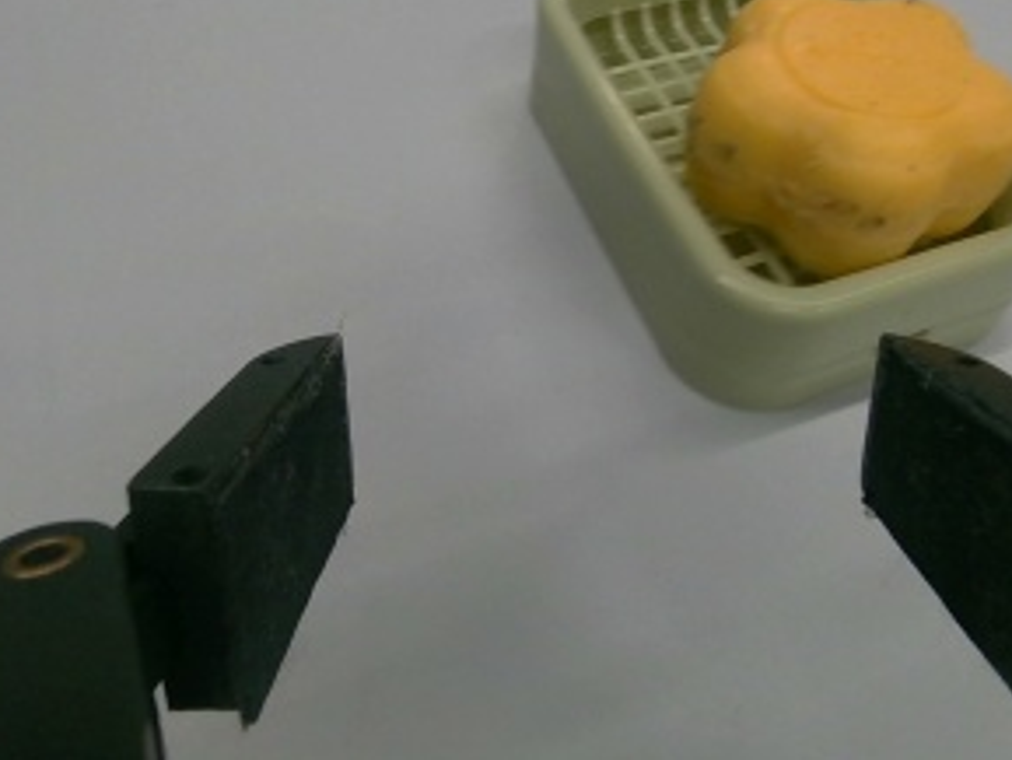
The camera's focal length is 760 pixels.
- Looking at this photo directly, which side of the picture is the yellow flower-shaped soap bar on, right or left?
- right
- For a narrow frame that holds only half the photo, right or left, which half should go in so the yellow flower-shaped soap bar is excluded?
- left
